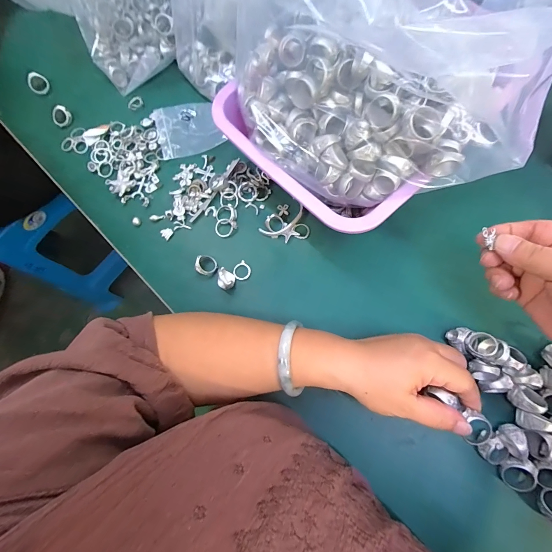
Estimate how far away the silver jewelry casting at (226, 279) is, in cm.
32.4
